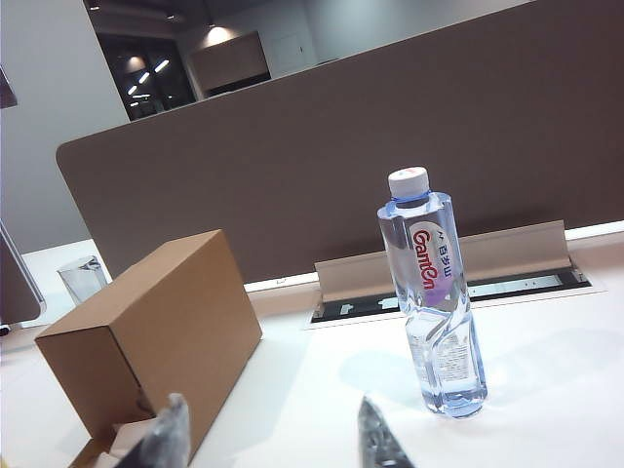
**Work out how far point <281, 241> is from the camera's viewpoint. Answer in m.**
It's about 0.753 m away.

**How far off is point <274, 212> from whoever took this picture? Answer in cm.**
Looks like 73.3 cm.

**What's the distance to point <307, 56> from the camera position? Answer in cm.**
Approximately 545.7 cm.

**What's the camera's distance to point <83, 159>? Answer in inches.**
Approximately 30.2 in.

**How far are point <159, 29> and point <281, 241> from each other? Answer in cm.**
Around 529.0 cm, point to point.

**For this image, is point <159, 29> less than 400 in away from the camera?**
Yes

